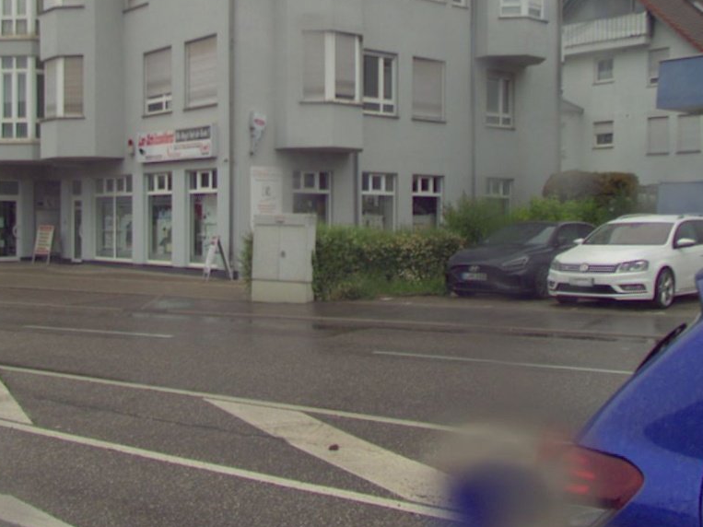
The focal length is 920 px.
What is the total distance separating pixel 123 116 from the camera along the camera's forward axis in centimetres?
2528

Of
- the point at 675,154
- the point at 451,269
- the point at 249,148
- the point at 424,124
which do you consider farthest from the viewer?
the point at 675,154

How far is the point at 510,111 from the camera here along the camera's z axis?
96.9ft

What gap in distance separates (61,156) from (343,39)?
8.50 metres

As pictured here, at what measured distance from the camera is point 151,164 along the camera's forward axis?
79.6ft

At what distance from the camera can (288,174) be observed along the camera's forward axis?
2282cm

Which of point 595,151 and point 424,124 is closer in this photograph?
point 424,124

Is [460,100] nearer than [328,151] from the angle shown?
No

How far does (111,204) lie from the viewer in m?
30.9

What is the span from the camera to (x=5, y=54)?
25774mm

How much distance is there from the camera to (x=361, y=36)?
22835 mm

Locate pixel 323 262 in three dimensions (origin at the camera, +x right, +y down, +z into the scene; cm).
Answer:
(-52, -3, 1681)

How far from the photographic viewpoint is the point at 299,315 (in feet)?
53.5

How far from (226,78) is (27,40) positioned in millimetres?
7762

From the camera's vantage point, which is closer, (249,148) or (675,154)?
(249,148)

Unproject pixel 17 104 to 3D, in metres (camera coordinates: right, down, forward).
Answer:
(-9.85, -4.56, 25.95)

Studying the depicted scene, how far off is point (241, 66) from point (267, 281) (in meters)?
7.18

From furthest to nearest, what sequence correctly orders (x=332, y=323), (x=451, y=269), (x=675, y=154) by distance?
(x=675, y=154) → (x=451, y=269) → (x=332, y=323)

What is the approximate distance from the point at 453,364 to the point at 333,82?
13870mm

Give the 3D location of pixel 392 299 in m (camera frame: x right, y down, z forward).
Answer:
(0.72, 0.65, 17.27)

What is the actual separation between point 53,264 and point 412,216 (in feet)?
39.2

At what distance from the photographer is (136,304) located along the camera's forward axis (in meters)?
17.2

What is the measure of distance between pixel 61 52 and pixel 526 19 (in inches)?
533
